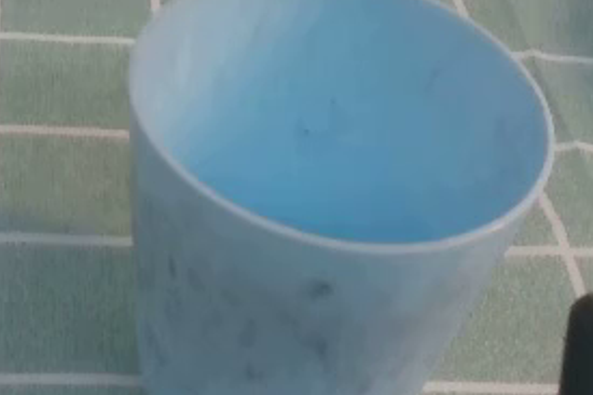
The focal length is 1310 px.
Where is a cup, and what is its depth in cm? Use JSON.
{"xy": [343, 141], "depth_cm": 27.5}
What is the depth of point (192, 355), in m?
0.24
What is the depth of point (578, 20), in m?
0.40
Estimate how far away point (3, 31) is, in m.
0.37
